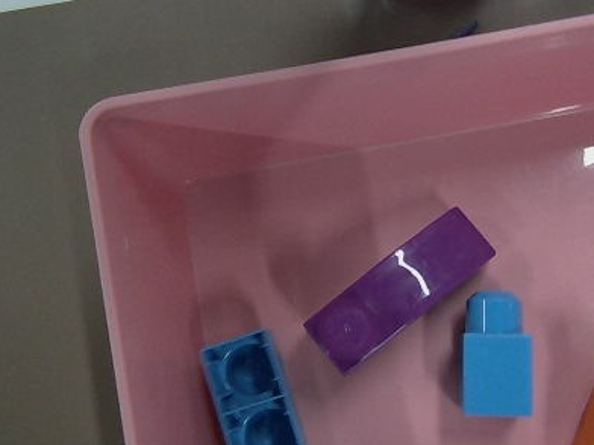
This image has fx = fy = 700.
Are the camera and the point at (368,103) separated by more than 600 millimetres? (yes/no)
No
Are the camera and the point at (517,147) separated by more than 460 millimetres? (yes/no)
No
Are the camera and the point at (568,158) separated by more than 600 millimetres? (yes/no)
No
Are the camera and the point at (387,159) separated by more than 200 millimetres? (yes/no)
Yes
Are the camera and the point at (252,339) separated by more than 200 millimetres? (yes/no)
Yes
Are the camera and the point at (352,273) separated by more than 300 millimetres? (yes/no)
Yes
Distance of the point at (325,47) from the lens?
381 millimetres
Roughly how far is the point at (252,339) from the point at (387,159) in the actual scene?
118 millimetres
